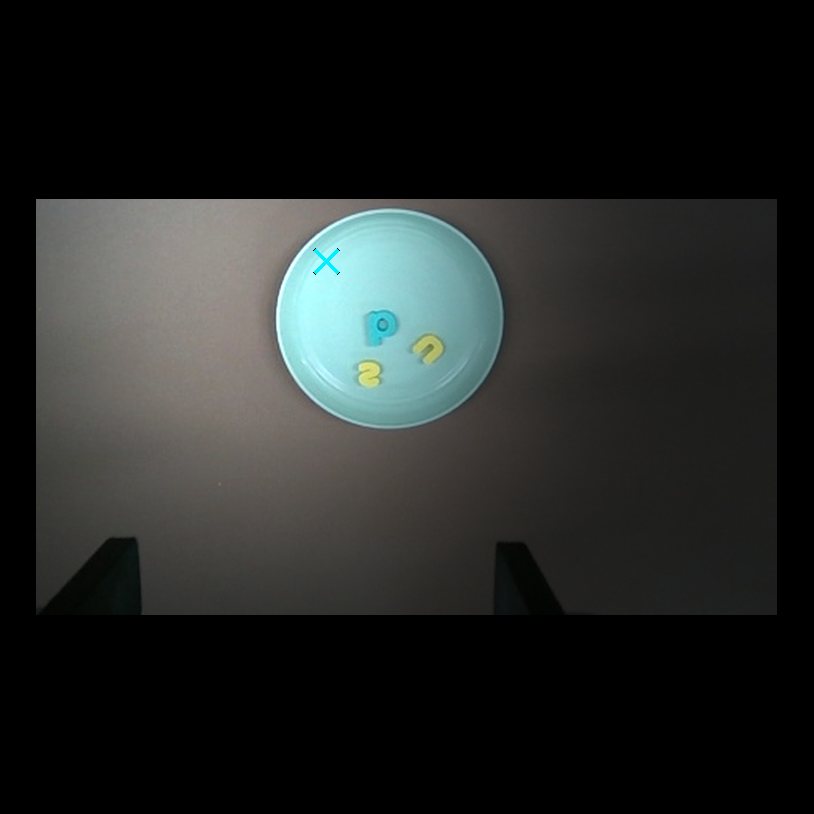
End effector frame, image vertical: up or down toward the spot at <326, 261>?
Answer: up
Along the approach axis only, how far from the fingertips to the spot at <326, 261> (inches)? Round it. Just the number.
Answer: 15
